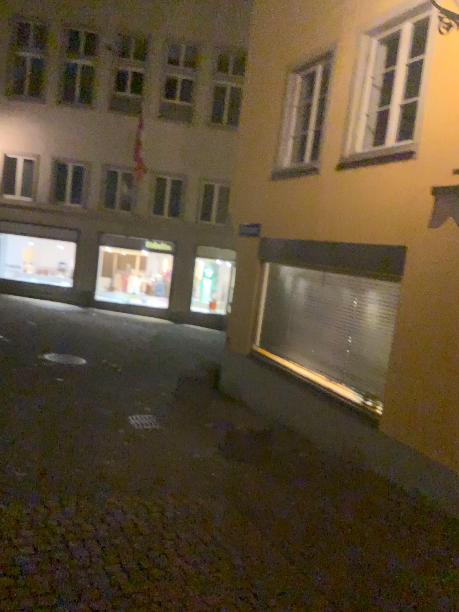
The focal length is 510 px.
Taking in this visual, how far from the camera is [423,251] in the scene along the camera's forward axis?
15.6 ft

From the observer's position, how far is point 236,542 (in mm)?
3543

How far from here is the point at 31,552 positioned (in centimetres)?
310

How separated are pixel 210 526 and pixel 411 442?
2159 millimetres

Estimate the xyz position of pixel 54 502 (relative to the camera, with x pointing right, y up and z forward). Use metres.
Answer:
(-1.29, -1.50, 3.81)

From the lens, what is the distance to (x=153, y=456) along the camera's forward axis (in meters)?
4.98

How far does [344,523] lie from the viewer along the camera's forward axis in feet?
13.1

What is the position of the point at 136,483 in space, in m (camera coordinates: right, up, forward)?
(-0.78, -1.55, 4.34)

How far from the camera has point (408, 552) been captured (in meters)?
3.62

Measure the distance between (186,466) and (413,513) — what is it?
2.03 meters

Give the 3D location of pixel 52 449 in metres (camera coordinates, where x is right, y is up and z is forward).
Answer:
(-1.65, -1.41, 4.82)

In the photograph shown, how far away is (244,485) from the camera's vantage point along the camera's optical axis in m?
4.56

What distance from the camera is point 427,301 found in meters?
4.61

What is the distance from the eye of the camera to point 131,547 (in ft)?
10.8
